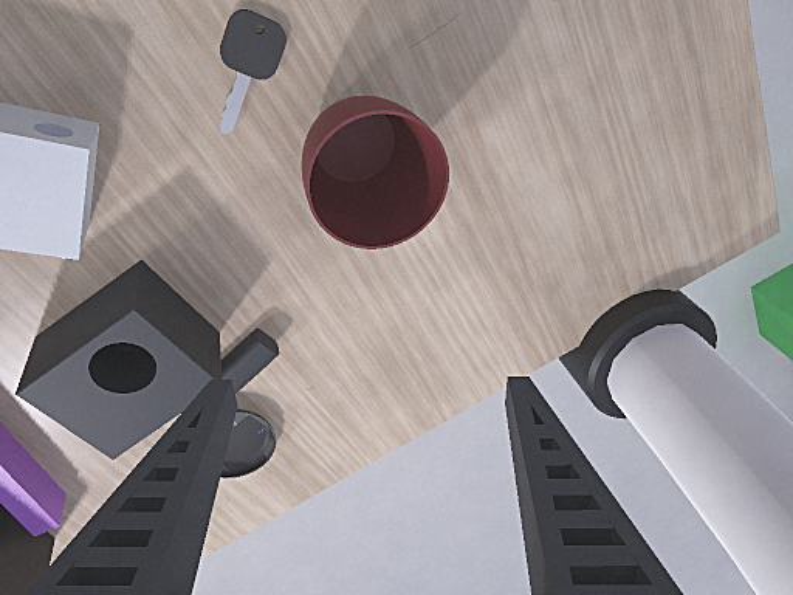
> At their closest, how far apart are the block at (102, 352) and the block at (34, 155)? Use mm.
27 mm
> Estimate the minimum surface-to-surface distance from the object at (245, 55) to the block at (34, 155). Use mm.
49 mm
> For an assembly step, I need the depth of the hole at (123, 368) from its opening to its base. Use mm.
33 mm
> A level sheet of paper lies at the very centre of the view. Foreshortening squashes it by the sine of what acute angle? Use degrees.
55 deg
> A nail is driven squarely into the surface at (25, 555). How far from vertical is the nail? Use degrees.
90 deg
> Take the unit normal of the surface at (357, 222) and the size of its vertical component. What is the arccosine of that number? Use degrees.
83 deg
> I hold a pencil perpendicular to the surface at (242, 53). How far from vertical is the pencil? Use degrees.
0 deg
